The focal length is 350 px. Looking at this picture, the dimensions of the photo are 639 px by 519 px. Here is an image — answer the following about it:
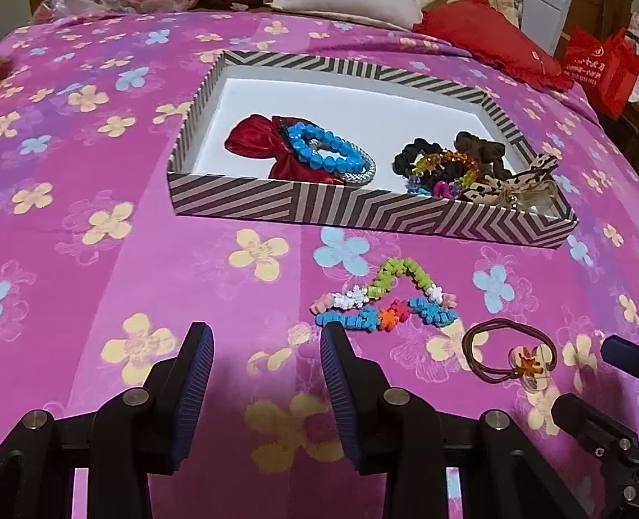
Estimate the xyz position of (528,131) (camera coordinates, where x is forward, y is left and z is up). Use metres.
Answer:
(0.407, -0.308, 0.175)

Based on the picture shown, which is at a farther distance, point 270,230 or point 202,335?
point 270,230

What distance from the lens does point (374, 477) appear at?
0.139 metres

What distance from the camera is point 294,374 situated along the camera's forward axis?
16.5 centimetres

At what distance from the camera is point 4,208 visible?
0.187 m

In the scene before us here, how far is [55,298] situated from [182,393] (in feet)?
0.472

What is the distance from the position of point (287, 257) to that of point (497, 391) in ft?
0.498

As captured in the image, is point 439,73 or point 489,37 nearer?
point 439,73

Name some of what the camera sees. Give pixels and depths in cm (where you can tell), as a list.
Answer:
- blue bead bracelet (327, 150)
- charm (531, 364): 18.1 cm
- striped box (352, 208): 21.0 cm
- colourful flower-bead bracelet (386, 301)

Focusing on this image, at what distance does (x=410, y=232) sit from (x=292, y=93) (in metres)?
0.202

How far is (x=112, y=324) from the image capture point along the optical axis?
0.525 feet

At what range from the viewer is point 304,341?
0.177 meters

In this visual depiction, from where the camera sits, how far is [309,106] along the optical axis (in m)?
0.319

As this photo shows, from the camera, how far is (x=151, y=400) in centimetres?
7.2

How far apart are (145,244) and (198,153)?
9.1cm

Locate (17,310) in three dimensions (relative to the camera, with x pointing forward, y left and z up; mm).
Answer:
(147, 179, -34)

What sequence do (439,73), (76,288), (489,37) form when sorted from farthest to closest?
(489,37) → (439,73) → (76,288)

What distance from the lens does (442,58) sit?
53.8 cm
